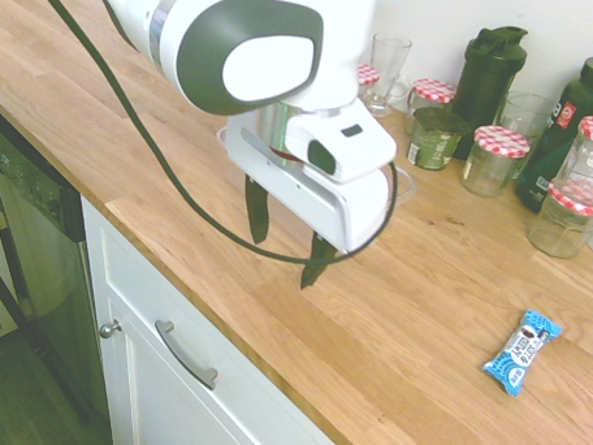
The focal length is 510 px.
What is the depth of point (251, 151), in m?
0.533
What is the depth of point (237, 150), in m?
0.555
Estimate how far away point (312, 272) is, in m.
0.545
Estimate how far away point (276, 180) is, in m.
0.515
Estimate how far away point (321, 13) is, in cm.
36.3
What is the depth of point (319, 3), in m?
0.364
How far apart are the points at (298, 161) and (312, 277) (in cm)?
14.7
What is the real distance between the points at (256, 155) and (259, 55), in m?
0.193
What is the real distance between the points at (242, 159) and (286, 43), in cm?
21.8
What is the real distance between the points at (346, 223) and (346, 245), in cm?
2.7
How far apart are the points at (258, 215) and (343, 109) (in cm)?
18.9
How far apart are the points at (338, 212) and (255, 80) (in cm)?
15.7
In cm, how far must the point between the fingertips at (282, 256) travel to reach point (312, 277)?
4.9
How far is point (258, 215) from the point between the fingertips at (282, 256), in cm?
5.7
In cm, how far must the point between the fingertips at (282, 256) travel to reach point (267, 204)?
6.3
